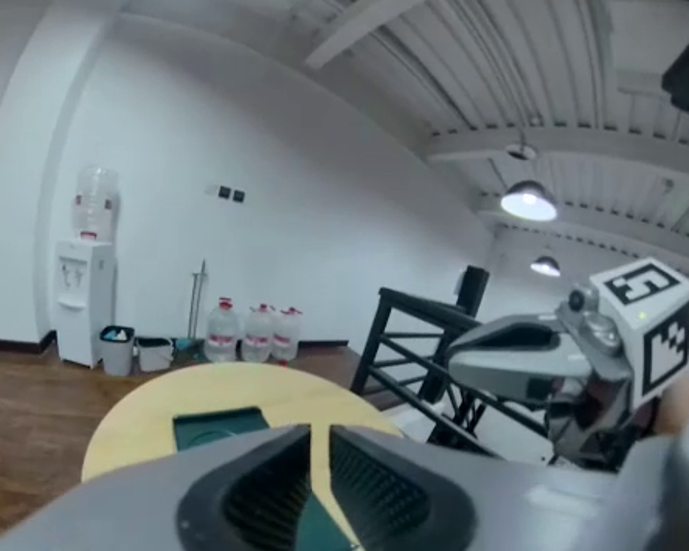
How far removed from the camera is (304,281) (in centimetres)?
215.9

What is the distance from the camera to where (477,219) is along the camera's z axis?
4067 millimetres

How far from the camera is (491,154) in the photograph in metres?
2.238

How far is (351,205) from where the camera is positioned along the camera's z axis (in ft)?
7.586

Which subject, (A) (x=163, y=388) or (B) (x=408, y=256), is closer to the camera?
(A) (x=163, y=388)

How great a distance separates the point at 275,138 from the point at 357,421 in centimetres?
198.5

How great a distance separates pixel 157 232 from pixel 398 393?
5.818 ft

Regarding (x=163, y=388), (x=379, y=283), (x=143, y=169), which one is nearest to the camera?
(x=163, y=388)

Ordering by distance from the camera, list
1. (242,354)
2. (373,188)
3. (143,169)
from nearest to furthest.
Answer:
1. (143,169)
2. (242,354)
3. (373,188)

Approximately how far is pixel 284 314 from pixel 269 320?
15.8 centimetres

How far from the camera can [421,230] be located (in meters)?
3.085

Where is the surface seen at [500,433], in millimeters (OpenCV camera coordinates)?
(2661, 2427, 2966)

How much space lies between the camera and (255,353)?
1742 millimetres

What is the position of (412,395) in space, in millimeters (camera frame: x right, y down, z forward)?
(288, 475, 863)

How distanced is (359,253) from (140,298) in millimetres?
2042

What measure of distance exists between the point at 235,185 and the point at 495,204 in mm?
3979

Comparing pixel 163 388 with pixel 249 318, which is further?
pixel 249 318

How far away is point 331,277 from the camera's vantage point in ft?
7.674

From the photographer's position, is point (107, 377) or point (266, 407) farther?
point (107, 377)

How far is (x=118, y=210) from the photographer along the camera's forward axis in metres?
1.122

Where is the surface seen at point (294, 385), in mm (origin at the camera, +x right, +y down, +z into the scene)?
(-117, 263, 505)

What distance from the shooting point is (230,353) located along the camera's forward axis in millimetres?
1627

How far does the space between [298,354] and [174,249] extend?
143.4 centimetres
